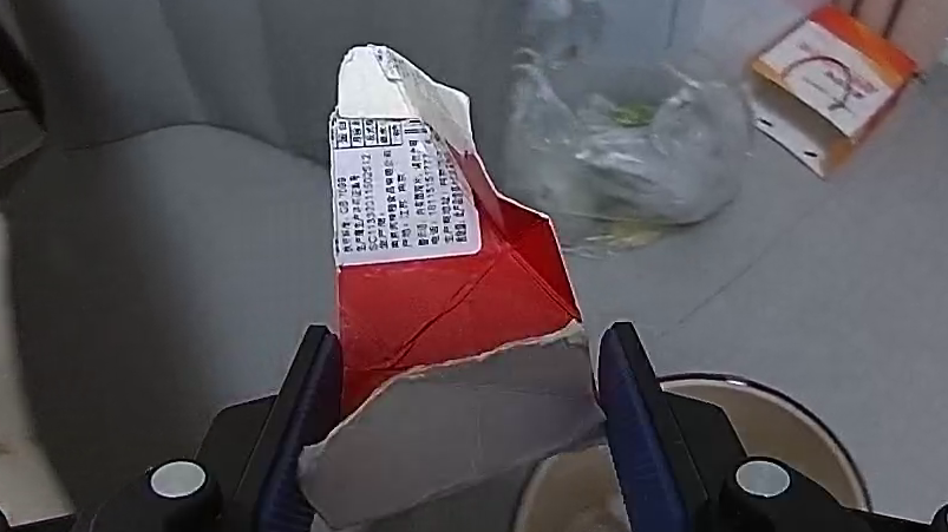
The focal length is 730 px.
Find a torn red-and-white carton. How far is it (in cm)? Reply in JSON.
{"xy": [456, 308], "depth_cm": 13.2}
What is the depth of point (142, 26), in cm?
54.8
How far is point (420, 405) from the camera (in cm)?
9.4
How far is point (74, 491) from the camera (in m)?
0.400
